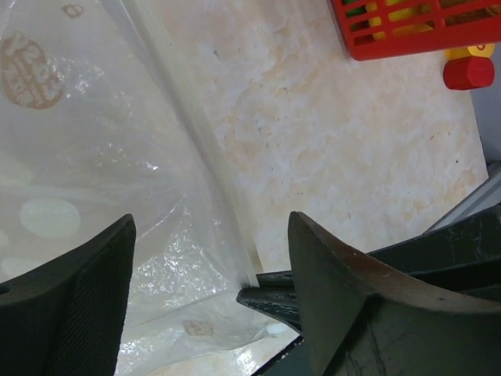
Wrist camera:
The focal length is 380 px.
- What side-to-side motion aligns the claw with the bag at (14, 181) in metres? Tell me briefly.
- I'd say 0.146 m to the left.
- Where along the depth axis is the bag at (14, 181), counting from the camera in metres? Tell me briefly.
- Maybe 0.271 m.
